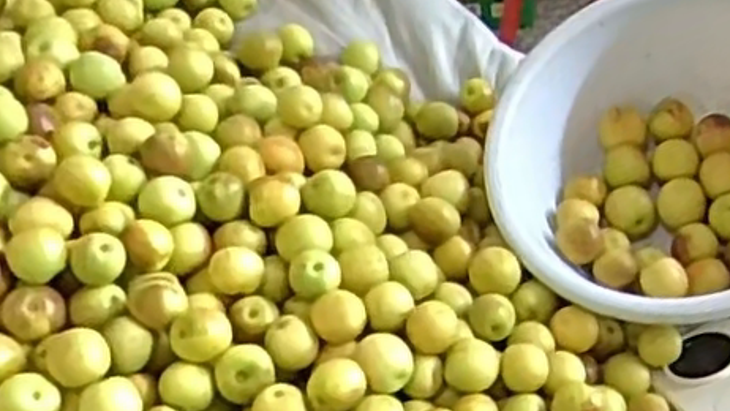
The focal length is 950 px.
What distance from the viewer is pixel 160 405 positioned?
0.594 m

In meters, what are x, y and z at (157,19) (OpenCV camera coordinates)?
(-0.168, -0.154, 0.845)

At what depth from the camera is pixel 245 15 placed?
0.910 m

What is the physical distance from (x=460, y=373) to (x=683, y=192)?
25.7 cm

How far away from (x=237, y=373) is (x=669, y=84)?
44.2 cm

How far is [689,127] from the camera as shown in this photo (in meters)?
0.760

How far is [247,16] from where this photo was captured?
0.908 m

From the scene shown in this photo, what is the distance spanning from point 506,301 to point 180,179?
23.5 centimetres

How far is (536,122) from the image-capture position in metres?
0.752

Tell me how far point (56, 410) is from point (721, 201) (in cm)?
48.4

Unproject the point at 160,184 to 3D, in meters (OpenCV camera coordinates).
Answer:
(-0.131, -0.013, 0.655)

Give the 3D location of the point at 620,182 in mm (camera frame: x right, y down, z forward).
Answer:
(209, -20, 761)

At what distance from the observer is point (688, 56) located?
0.772 m

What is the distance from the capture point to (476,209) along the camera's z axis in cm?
74.4

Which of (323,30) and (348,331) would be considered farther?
(323,30)

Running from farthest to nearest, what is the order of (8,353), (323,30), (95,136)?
(323,30)
(95,136)
(8,353)

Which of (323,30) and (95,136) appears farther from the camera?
(323,30)

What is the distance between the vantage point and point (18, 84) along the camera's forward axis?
73.0 cm

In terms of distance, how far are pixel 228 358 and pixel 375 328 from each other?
0.093 metres

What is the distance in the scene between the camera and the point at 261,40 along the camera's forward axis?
84.8 cm

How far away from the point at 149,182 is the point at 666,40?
418 mm

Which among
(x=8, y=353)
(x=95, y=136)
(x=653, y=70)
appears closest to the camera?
(x=8, y=353)

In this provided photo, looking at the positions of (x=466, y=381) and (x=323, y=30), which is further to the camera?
(x=323, y=30)
